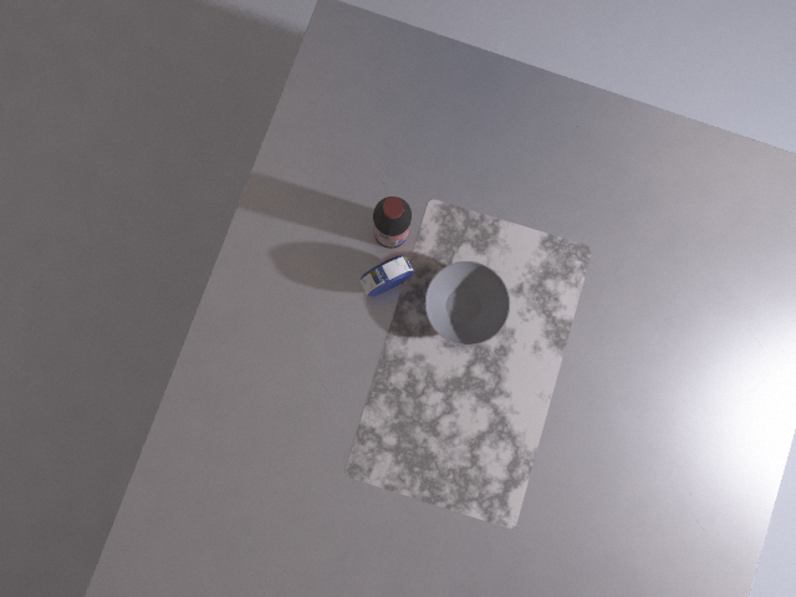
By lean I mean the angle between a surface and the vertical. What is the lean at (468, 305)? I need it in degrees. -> approx. 90°
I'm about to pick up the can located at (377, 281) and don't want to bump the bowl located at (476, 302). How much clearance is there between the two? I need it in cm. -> approx. 3.1 cm
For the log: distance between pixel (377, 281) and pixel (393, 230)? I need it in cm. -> approx. 8.6 cm
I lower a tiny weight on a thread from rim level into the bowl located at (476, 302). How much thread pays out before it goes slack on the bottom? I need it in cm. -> approx. 4.6 cm
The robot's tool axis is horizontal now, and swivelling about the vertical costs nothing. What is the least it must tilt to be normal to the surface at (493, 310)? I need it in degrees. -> approx. 44°
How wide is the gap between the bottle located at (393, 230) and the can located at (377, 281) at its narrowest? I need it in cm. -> approx. 2.4 cm
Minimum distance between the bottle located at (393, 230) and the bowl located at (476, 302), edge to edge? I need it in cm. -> approx. 7.9 cm
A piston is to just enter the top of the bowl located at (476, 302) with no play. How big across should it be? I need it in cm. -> approx. 13.2 cm
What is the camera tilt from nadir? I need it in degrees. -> approx. 7°
